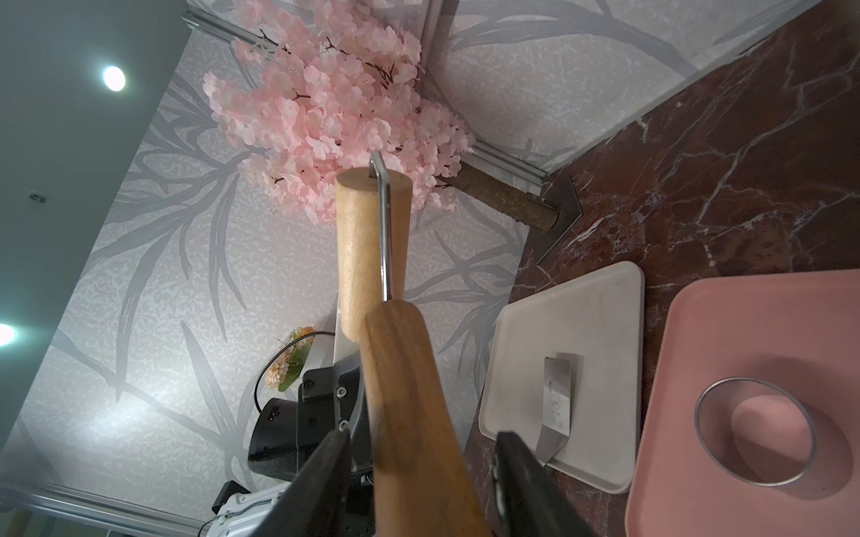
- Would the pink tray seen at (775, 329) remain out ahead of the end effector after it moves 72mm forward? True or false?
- true
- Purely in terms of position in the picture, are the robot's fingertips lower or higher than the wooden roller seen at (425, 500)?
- higher
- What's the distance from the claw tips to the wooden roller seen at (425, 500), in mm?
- 24mm
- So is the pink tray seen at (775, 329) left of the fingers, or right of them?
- right
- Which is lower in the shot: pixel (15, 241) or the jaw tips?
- the jaw tips
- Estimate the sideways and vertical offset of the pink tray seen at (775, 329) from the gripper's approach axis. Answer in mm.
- 298mm right, then 67mm down
